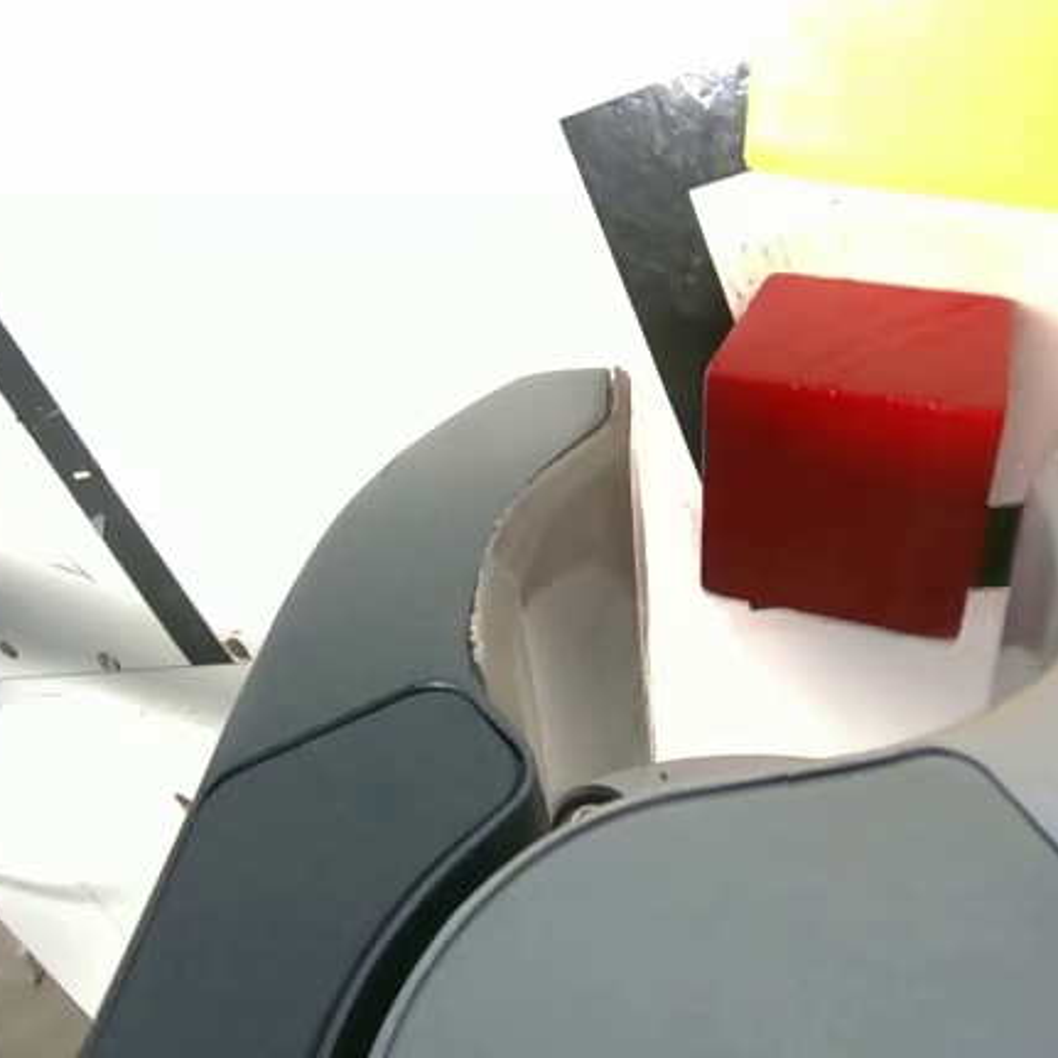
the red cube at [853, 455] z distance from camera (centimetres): 13.0
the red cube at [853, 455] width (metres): 0.039
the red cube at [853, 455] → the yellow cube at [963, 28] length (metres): 0.053
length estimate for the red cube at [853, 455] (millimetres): 55
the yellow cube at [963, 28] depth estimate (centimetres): 10.4
